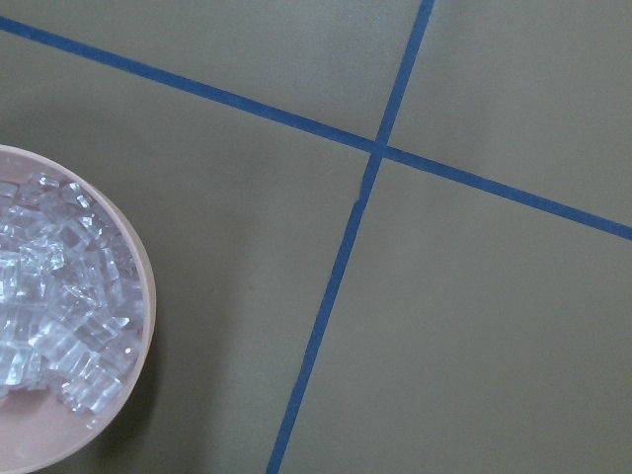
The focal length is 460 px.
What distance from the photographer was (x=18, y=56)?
0.36 metres

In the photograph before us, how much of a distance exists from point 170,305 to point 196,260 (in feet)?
0.14

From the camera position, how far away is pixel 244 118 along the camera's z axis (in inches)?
14.35

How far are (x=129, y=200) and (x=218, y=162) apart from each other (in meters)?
0.08

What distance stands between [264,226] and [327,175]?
0.07m

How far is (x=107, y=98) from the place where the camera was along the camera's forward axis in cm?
36.0

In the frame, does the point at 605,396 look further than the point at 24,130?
Yes

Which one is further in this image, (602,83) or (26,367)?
(602,83)

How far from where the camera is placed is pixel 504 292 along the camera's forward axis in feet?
1.24

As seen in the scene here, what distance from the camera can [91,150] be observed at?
0.36 m

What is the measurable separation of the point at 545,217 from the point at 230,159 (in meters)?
0.26

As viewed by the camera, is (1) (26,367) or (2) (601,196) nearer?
(1) (26,367)

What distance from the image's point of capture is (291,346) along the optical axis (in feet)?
1.23

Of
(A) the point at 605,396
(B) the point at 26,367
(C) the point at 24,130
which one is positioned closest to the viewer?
(B) the point at 26,367

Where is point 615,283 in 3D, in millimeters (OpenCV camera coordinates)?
(250, 41, 382)

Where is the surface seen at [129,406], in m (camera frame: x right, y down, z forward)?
(-0.152, 0.139, 0.370)

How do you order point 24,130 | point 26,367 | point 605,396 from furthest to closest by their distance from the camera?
point 605,396
point 24,130
point 26,367

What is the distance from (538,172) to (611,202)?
68 mm

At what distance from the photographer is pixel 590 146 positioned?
376mm

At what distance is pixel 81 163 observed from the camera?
0.36 m

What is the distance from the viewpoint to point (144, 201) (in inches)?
14.33

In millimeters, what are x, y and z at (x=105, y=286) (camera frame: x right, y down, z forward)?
(-144, 35, 311)

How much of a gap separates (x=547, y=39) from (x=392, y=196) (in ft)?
0.59
